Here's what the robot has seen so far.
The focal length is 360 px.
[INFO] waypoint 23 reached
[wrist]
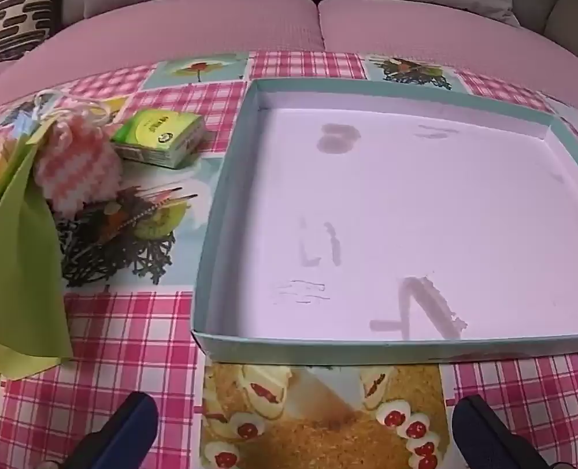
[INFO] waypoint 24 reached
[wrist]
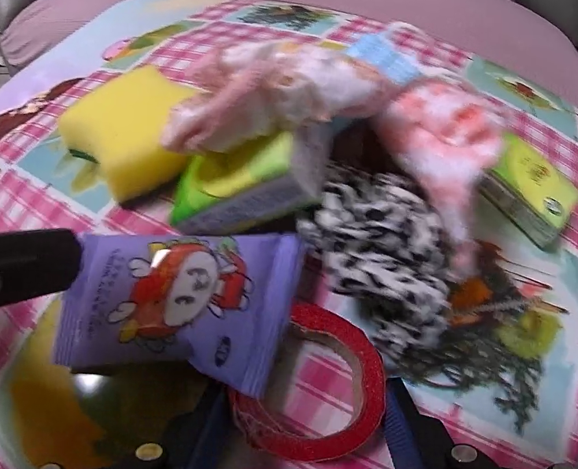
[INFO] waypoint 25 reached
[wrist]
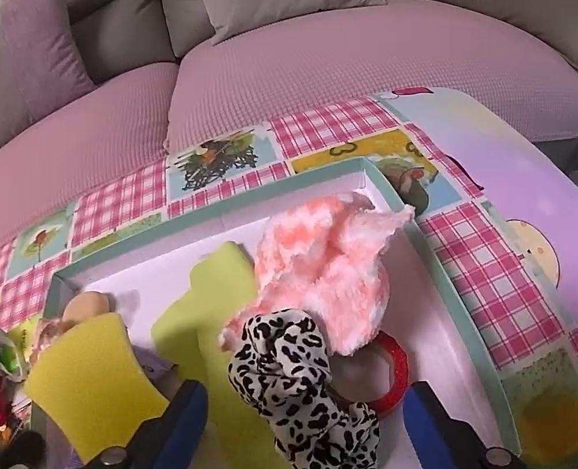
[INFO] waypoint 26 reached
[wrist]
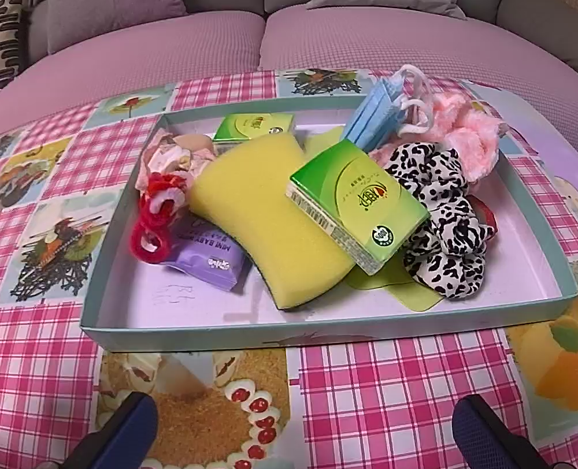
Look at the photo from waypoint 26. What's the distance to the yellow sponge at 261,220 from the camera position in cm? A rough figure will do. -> About 19 cm.
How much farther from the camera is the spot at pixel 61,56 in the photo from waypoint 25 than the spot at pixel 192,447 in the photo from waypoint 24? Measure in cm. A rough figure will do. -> 57 cm.
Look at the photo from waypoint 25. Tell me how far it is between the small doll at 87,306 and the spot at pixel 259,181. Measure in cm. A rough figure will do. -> About 19 cm.
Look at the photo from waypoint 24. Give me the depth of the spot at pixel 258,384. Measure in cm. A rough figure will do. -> About 11 cm.
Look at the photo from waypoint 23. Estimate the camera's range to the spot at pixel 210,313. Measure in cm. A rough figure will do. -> About 16 cm.
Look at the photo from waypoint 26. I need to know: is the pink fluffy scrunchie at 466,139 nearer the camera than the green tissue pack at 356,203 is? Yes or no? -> No.
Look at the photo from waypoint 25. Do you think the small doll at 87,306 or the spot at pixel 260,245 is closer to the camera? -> The spot at pixel 260,245.
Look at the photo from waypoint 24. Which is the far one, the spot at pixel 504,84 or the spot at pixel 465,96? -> The spot at pixel 504,84.
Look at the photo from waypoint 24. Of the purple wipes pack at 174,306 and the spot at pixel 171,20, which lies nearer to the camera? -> The purple wipes pack at 174,306.
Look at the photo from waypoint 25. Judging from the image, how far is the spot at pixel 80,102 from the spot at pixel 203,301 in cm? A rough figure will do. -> About 73 cm.
